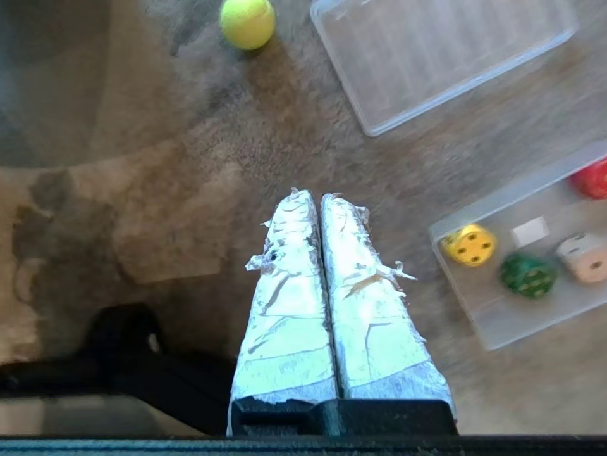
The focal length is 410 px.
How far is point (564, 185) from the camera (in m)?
0.544
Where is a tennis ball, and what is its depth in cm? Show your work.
Pixel: (247, 30)
Endpoints: (220, 25), (274, 25)
Size in pixels = 274 - 220 = 54 px
Actual size: about 6.7 cm
Depth = focal length * actual size / size in pixels = 410 * 6.7 / 54 = 50.9 cm
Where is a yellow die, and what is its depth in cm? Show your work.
Pixel: (470, 244)
Endpoints: (450, 256), (493, 235)
Size in pixels = sqrt((493 - 450)^2 + (256 - 235)^2) = 48 px
Actual size: about 6.0 cm
Depth = focal length * actual size / size in pixels = 410 * 6.0 / 48 = 51.2 cm
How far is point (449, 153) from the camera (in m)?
0.551
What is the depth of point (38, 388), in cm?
45.3
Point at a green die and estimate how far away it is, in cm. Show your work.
Pixel: (525, 271)
Endpoints: (519, 295), (534, 256)
Size in pixels = sqrt((534 - 519)^2 + (295 - 256)^2) = 42 px
Actual size: about 5.5 cm
Depth = focal length * actual size / size in pixels = 410 * 5.5 / 42 = 53.7 cm
